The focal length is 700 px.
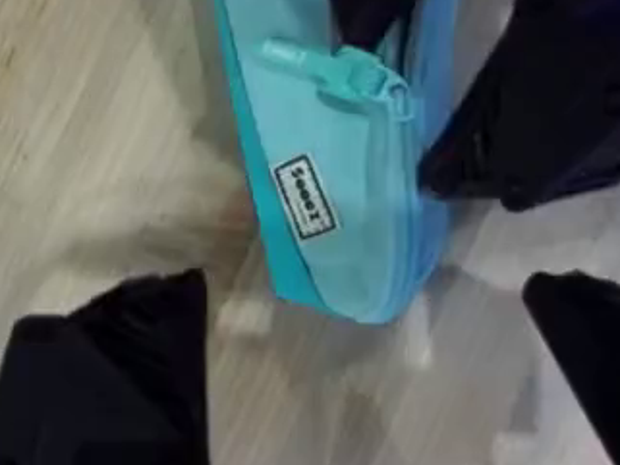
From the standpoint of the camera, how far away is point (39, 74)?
329 mm

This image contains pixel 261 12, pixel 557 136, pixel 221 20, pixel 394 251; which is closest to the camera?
pixel 557 136

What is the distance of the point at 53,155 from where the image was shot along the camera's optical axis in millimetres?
326

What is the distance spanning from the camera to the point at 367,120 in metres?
0.26

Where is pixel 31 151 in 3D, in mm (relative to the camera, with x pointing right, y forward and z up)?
(-134, 325, 39)

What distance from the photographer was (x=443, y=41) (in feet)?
0.89

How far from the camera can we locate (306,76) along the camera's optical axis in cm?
27.2

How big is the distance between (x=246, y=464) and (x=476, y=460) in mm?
103

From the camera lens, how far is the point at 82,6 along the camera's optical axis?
0.33m

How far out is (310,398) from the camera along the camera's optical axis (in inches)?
12.79

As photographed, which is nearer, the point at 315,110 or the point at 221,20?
the point at 315,110

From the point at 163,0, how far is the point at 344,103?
129 mm

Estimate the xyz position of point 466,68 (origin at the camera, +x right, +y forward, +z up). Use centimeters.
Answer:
(7.2, 34.5, 7.7)

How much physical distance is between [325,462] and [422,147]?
0.15 m

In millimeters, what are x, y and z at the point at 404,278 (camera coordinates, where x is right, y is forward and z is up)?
(35, 272, -17)

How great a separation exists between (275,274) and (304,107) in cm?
7.7

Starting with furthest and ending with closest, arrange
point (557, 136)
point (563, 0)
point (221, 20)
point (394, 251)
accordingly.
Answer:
point (221, 20) > point (394, 251) > point (557, 136) > point (563, 0)

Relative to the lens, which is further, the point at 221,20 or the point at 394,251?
the point at 221,20

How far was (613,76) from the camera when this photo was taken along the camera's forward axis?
172 millimetres

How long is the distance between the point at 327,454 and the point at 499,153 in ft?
0.57

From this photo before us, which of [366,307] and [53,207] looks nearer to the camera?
[366,307]

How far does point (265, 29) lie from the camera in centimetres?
28.8

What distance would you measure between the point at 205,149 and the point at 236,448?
140 mm
